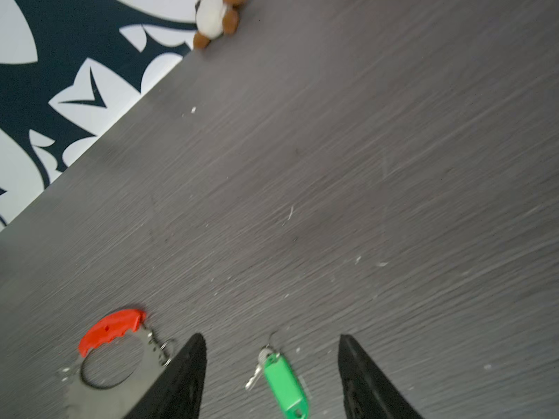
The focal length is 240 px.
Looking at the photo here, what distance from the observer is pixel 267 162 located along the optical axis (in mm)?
256

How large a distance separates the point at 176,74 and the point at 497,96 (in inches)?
15.56

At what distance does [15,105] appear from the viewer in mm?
362

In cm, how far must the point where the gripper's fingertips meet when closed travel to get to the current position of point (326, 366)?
12.0

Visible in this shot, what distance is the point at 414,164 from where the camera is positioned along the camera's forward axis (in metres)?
0.197

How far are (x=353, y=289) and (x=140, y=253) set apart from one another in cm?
26.5

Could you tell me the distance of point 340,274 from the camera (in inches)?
7.80

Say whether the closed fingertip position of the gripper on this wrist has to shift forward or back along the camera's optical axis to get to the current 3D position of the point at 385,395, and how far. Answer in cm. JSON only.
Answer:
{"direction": "back", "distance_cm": 3.1}

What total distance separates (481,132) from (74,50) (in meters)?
0.514

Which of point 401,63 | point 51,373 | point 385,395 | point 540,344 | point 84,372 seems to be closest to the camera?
point 385,395

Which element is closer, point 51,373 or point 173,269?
point 173,269

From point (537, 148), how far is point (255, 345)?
0.256 m

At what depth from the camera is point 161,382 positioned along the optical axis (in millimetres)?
68

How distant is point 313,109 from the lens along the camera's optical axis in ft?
0.821

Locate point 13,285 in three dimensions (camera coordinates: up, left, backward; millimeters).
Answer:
(-131, 492, -414)

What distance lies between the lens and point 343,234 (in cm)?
20.5

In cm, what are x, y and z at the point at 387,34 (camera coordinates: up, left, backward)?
(16.2, -10.7, -23.8)

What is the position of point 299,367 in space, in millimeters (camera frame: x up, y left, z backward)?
(-122, -16, -192)

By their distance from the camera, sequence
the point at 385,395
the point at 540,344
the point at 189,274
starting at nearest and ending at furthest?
the point at 385,395
the point at 540,344
the point at 189,274

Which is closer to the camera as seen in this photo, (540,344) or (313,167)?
(540,344)

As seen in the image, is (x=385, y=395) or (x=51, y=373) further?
(x=51, y=373)

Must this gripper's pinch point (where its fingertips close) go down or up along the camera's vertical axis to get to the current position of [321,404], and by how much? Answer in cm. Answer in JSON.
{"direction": "down", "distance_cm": 9.0}

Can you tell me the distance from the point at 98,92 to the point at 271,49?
1.042 feet

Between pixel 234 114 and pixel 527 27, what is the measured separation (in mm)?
271

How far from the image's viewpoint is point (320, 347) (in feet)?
0.624

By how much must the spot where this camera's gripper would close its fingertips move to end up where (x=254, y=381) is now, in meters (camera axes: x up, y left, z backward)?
(-0.090, 0.018, -0.110)

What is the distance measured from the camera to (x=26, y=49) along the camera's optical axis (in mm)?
320
